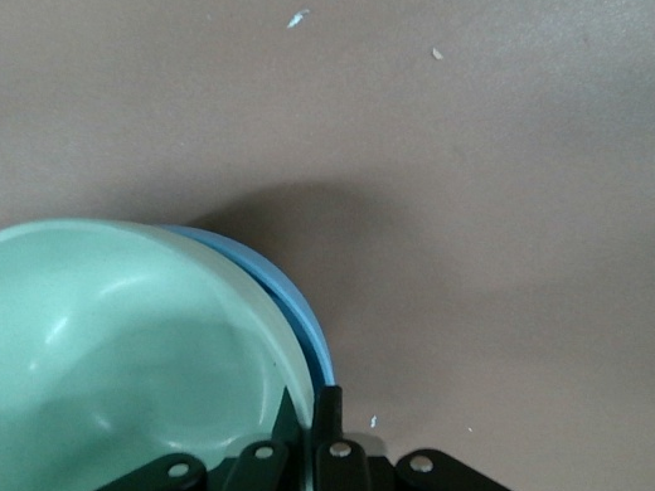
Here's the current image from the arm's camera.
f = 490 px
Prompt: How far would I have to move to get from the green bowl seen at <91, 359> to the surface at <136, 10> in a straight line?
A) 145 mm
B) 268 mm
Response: A)

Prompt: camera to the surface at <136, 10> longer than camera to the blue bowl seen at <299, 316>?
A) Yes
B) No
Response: A)

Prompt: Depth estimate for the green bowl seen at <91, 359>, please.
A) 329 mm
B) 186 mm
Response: B)

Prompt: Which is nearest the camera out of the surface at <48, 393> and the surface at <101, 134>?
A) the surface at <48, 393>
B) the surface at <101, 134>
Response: A)

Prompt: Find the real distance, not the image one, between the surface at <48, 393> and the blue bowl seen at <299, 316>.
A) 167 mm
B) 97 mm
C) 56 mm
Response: B)

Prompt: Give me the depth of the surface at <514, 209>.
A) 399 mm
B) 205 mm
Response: B)

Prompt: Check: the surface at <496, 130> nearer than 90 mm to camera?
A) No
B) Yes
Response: A)

